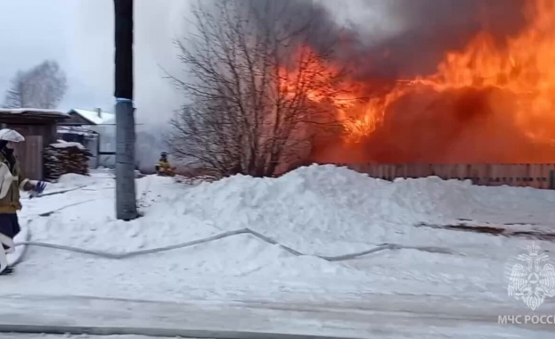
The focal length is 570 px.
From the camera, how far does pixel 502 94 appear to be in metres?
18.5

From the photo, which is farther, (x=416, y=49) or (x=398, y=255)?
(x=416, y=49)

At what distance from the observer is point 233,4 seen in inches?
604

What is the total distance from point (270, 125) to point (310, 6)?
423cm

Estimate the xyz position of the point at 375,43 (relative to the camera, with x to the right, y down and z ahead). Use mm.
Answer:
(3095, -3981, 17859)

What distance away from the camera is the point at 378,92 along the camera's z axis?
1795 cm

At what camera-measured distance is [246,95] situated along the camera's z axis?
14.2 m

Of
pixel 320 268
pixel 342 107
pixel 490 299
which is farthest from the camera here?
pixel 342 107

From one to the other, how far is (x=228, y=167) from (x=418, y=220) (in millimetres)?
5037

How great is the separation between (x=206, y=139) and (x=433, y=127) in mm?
8592

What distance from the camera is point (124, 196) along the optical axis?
27.8 feet

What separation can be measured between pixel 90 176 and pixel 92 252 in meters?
11.4

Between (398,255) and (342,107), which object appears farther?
(342,107)

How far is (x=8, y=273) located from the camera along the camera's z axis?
6656mm

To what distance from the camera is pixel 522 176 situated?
17.3 meters

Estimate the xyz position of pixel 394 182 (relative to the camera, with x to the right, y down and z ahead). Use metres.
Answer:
(2.61, 0.29, 12.63)

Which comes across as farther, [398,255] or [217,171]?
[217,171]

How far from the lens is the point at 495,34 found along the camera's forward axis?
18203 mm

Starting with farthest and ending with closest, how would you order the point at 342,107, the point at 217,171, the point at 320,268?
the point at 342,107, the point at 217,171, the point at 320,268

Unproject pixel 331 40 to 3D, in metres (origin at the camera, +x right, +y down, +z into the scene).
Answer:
(1.59, -3.76, 16.53)

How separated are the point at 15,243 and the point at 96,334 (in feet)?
10.5

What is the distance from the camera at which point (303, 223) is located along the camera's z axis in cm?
912

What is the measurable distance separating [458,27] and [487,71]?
173 centimetres
